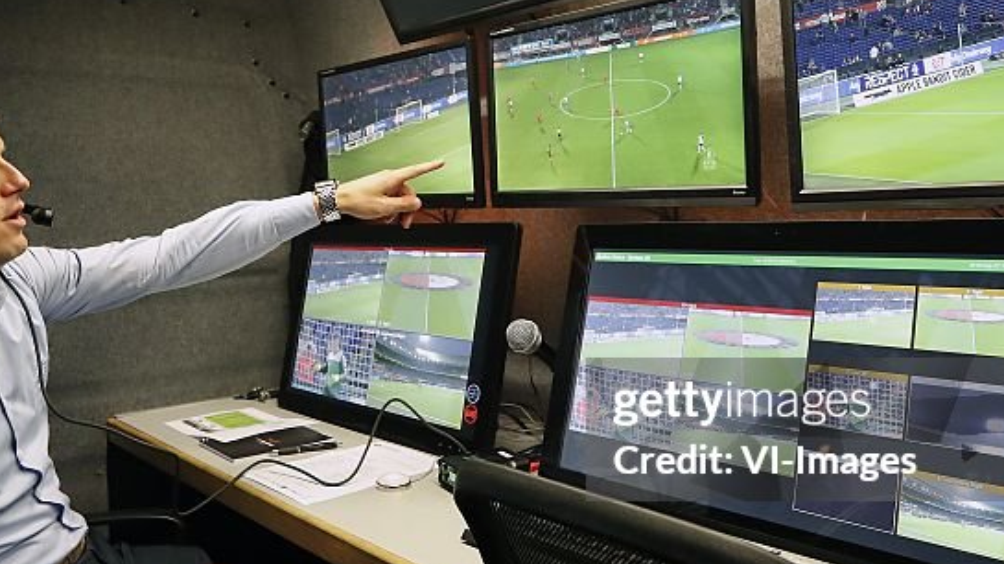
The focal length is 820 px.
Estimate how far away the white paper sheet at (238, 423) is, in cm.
205.3
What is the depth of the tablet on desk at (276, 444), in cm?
183.1
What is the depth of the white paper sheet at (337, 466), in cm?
161.9
